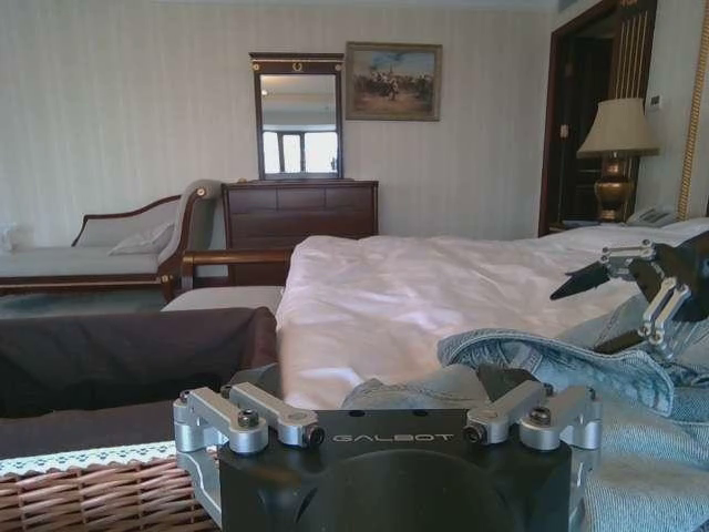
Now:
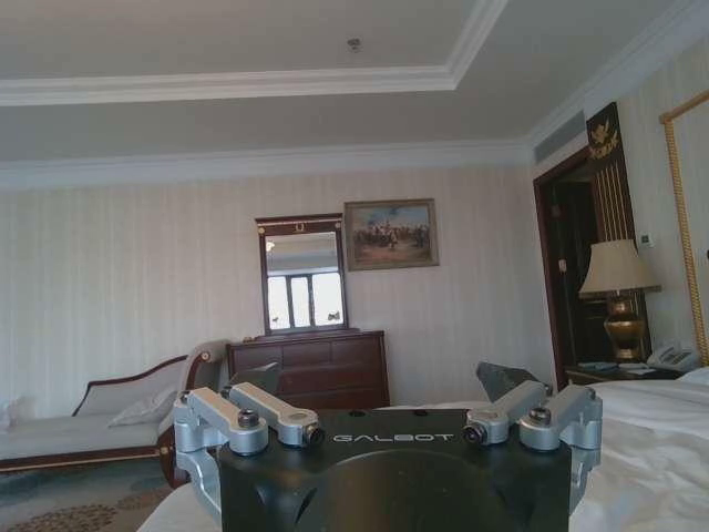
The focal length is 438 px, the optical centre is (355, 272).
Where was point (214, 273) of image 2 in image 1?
[206, 111]
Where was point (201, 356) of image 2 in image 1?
[196, 192]
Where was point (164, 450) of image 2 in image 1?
[165, 278]
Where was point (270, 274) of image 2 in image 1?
[265, 116]
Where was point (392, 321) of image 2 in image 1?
[386, 173]
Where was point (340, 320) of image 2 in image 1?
[335, 170]
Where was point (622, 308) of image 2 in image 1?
[615, 170]
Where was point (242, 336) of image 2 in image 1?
[236, 178]
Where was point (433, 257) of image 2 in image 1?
[434, 111]
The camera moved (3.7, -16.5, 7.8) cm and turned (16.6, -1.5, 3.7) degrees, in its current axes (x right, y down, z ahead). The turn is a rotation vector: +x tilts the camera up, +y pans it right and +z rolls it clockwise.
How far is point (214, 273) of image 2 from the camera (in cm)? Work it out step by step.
Same point in image 1: (206, 111)
Lens distortion: small
Without the rotation = (206, 111) rotated by (-16.6, 1.5, -3.7) degrees = (221, 254)
Parallax in y = 254 - 273 = -19 px
Pixels from centre = 254 - 272 = -18 px
Depth = (focal length × move down - pixels from centre × move ahead) / parallax = (438 × (-16.5) - (-18) × 7.8) / (-19) = (-7227 - (-140.4)) / (-19) = -7086.6 / (-19) = 373.0 cm
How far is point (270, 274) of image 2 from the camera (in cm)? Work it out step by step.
Same point in image 1: (265, 116)
Lens distortion: small
Without the rotation = (265, 116) rotated by (-16.6, 1.5, -3.7) degrees = (276, 255)
Parallax in y = 255 - 274 = -19 px
Pixels from centre = 255 - 272 = -17 px
Depth = (focal length × move down - pixels from centre × move ahead) / parallax = (438 × (-16.5) - (-17) × 7.8) / (-19) = (-7227 - (-132.6)) / (-19) = -7094.4 / (-19) = 373.4 cm
